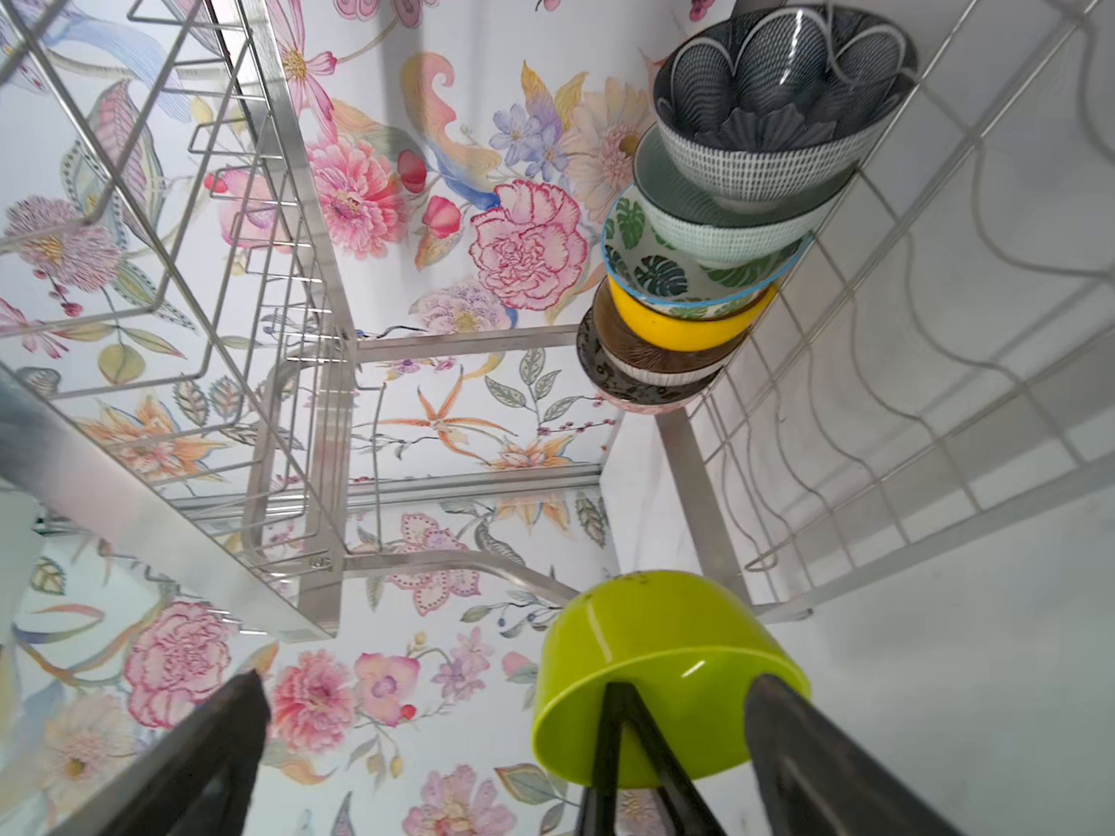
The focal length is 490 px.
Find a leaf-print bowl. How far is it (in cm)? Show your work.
Position in the image: (691, 290)
Opposite edges: (603, 237), (770, 283)
Apparent size = √((770 − 603)² + (283 − 237)²) = 173 px
Physical size ≈ 10.4 cm
Depth = focal length × physical size / apparent size = 490 × 10.4 / 173 = 29.5 cm
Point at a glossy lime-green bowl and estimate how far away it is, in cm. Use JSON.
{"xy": [661, 631], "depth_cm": 18.6}
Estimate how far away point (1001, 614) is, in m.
0.228
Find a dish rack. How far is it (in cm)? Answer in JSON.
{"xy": [902, 419], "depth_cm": 27.1}
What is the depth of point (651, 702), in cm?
24.5
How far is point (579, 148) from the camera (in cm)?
45.6
